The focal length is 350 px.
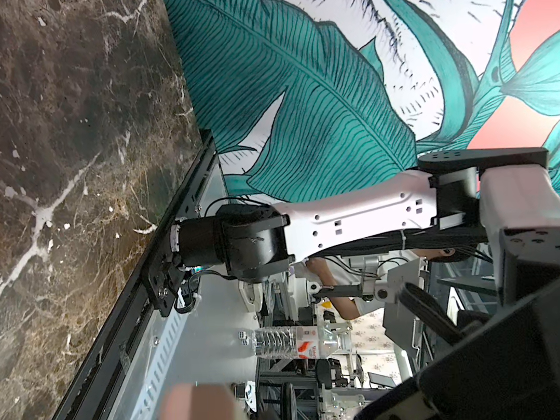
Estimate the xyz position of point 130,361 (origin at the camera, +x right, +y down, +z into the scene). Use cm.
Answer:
(-15.1, 14.3, 32.4)

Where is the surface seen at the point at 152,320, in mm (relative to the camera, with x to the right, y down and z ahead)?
(-147, 118, 377)

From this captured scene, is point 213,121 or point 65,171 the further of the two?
point 213,121

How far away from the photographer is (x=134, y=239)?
1.202 feet

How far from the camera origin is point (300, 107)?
686 millimetres

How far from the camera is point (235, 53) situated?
0.639 meters

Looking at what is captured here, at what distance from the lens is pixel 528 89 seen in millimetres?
669

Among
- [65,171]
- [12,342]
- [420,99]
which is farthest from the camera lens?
[420,99]

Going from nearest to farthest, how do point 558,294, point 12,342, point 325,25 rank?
1. point 558,294
2. point 12,342
3. point 325,25

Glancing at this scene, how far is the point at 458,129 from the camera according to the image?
2.311ft

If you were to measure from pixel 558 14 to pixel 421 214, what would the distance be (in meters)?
0.388

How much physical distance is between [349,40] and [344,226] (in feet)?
1.120

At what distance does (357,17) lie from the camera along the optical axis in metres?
0.615

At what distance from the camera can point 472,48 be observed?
638 millimetres

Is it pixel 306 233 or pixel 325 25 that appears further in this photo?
pixel 325 25

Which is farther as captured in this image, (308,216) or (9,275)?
(308,216)

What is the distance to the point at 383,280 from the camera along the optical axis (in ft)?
3.072

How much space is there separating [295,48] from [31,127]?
493 millimetres

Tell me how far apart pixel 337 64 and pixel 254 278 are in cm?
40.4

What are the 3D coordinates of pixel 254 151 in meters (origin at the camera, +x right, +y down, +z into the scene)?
(-0.059, -0.112, 0.730)

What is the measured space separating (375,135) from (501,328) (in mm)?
617

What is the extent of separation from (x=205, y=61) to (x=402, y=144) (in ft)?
1.297

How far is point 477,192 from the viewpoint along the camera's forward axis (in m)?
0.468
